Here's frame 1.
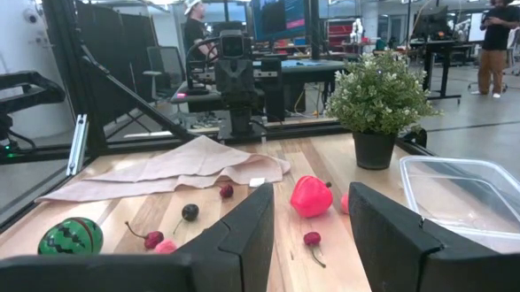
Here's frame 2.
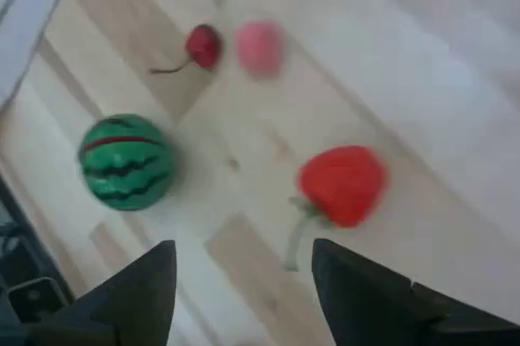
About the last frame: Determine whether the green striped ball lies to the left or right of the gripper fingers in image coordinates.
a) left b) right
a) left
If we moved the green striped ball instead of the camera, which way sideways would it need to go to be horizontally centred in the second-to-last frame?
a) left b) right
b) right
